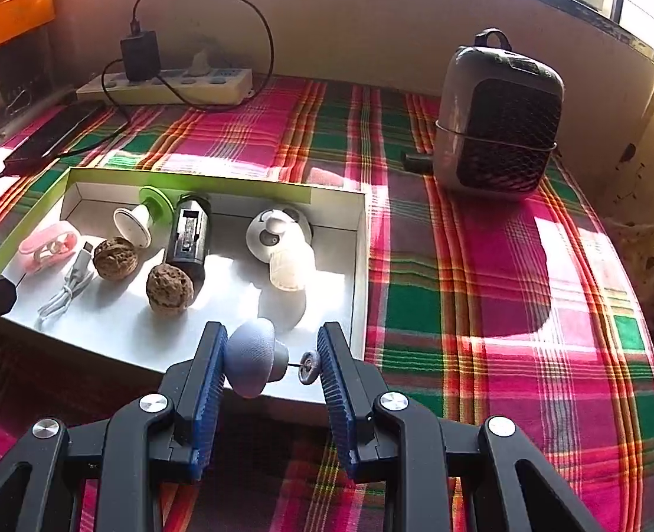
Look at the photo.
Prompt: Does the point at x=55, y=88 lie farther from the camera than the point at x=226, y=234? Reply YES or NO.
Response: YES

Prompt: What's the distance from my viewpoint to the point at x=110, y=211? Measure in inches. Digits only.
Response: 10.0

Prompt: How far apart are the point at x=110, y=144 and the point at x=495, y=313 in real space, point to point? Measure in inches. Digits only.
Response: 15.8

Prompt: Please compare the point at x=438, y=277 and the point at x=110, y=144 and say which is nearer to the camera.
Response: point at x=438, y=277

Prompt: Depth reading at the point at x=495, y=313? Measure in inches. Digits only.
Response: 9.1

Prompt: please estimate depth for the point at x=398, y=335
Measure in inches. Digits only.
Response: 8.4

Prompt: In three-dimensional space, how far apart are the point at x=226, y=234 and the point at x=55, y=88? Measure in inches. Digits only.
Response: 21.6

